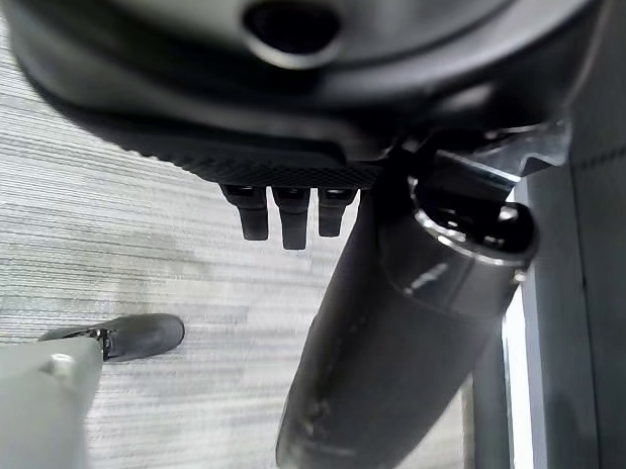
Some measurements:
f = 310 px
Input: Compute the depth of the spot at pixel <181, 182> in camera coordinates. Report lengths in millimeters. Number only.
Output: 554
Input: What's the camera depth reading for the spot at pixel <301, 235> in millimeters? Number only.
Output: 194
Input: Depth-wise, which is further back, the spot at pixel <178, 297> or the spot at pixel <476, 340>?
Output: spot at pixel <178, 297>
